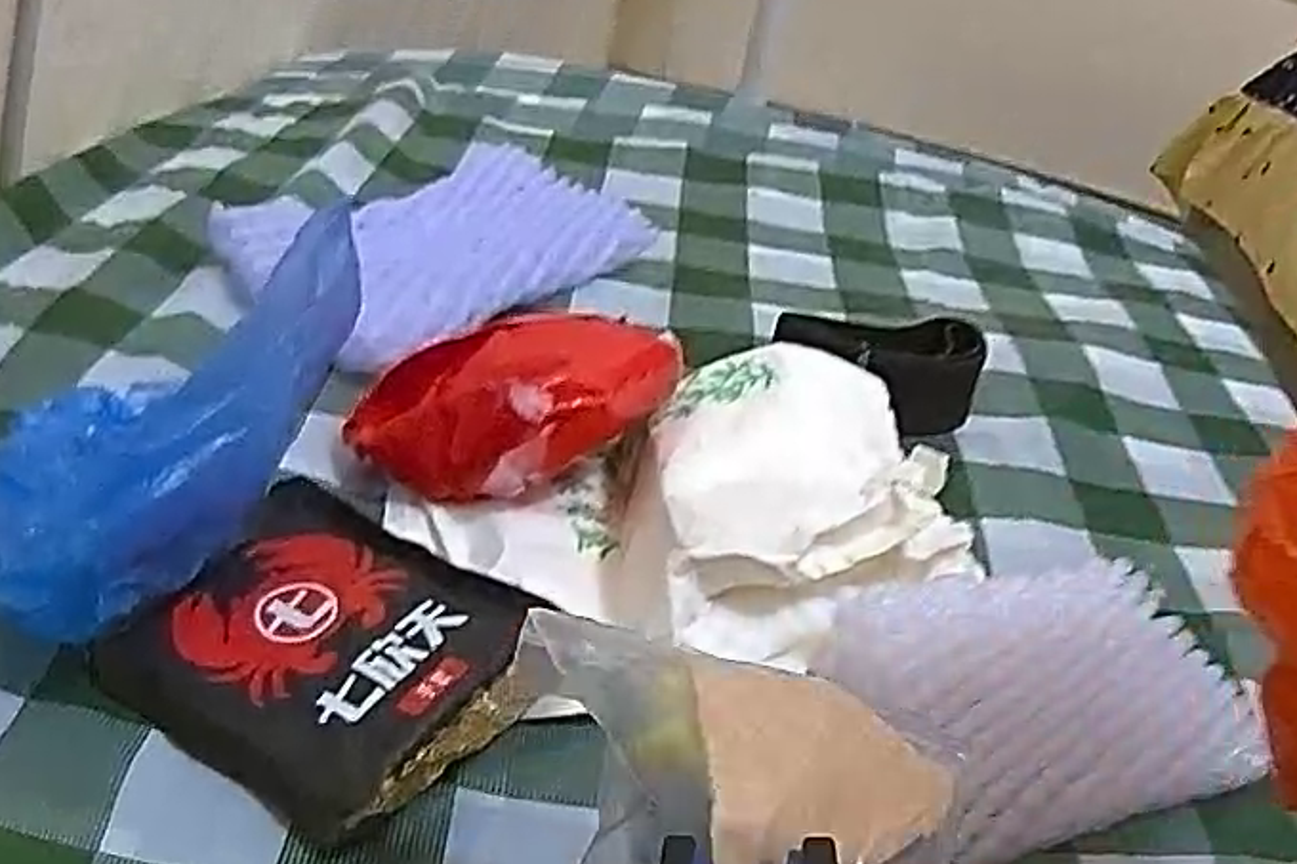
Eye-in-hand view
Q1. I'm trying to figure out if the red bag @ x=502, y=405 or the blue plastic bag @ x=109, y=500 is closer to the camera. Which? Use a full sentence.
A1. Of the red bag @ x=502, y=405 and the blue plastic bag @ x=109, y=500, the one in front from the camera's view is the blue plastic bag.

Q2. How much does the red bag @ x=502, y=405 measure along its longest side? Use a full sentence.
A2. From one end to the other, the red bag @ x=502, y=405 is roughly 7.8 centimetres.

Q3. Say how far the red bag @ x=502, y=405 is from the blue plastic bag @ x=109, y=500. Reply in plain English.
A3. Straight-line distance, the red bag @ x=502, y=405 to the blue plastic bag @ x=109, y=500: 8.7 centimetres.

